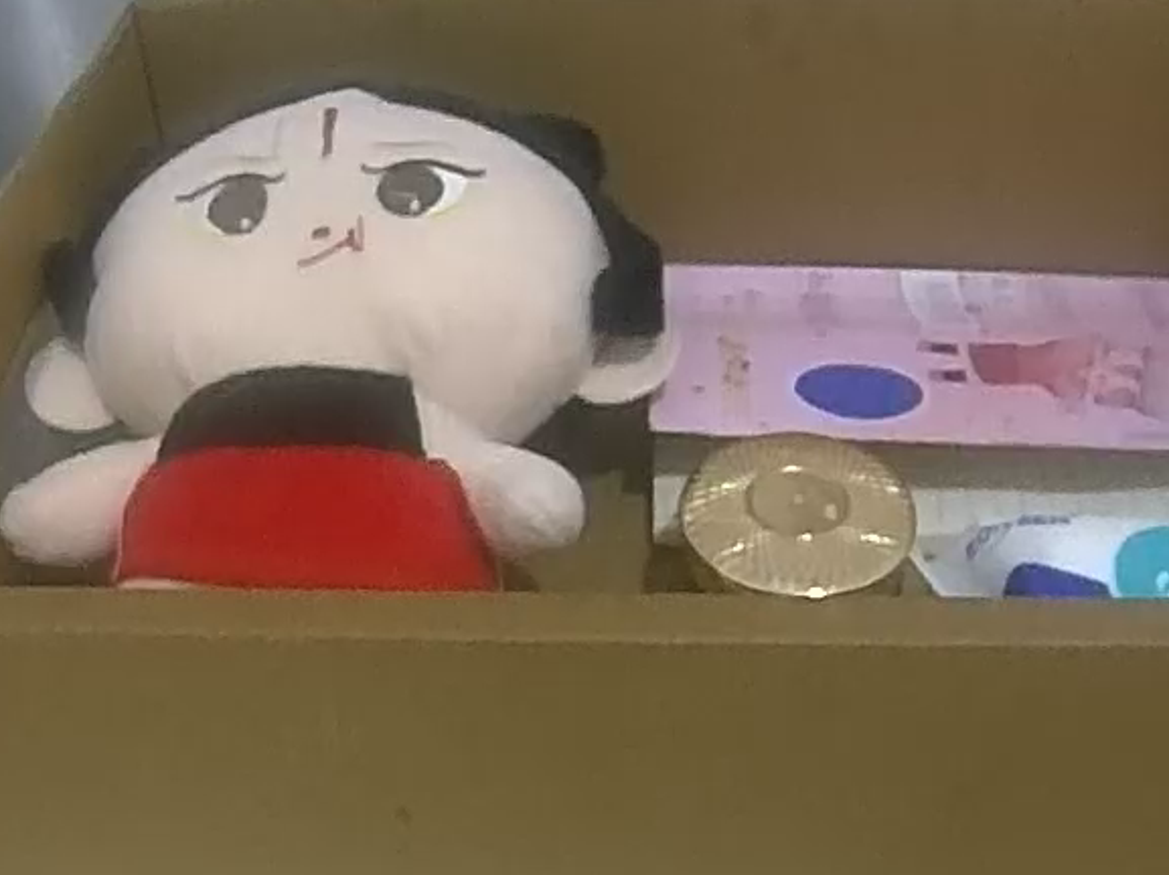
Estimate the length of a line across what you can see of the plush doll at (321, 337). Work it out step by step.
Real span: about 16.6 cm
Opposite edges: (54, 333), (668, 343)
Span in the image = sqrt((668 - 54)^2 + (343 - 333)^2) = 614 px
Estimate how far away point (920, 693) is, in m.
0.250
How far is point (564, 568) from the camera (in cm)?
36.6
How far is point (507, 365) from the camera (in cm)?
37.0
